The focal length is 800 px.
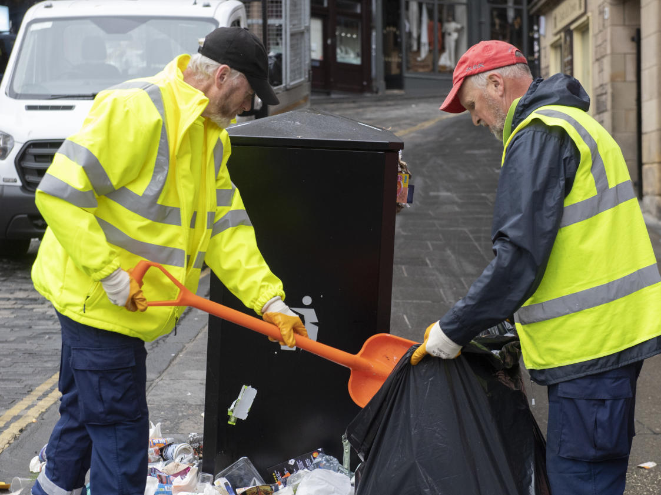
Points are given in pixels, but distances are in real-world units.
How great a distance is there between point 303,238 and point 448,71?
70.6 ft

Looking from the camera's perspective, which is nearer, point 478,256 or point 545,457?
point 545,457

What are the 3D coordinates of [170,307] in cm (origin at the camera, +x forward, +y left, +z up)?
(253, 51, -19)

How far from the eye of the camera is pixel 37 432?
12.1 ft

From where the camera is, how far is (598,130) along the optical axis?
7.17ft

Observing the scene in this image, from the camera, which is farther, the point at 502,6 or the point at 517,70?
the point at 502,6

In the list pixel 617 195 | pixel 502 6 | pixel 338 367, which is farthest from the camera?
pixel 502 6

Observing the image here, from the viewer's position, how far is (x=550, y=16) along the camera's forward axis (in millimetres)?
15031

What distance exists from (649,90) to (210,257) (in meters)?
7.70

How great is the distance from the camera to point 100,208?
239 centimetres

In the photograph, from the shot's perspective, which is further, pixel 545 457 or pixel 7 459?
pixel 7 459

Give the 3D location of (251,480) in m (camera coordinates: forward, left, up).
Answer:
(3.07, 0.31, -0.89)

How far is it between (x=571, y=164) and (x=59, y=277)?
1537 mm

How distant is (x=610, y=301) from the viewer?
214 cm

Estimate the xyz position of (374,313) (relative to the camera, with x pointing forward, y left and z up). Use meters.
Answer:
(3.00, -0.17, -0.25)

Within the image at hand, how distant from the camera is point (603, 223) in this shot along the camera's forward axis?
212 centimetres

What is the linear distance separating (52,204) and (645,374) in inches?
134

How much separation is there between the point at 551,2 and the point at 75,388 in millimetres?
13503

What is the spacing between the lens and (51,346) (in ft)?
16.4

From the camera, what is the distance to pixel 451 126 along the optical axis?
1630 cm

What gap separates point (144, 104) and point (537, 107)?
1.14 m

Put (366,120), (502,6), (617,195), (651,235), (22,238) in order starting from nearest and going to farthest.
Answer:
(617,195) → (22,238) → (651,235) → (366,120) → (502,6)

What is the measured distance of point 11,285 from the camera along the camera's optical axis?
255 inches
